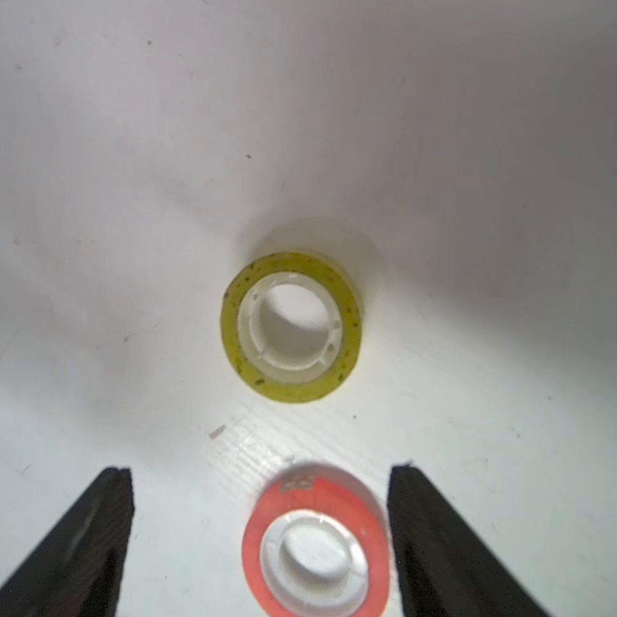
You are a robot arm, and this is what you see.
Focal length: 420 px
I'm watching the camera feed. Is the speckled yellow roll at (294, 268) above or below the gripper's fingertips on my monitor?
above

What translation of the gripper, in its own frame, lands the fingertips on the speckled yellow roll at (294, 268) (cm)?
1.2 centimetres right / 2.0 centimetres up / 5.9 centimetres forward

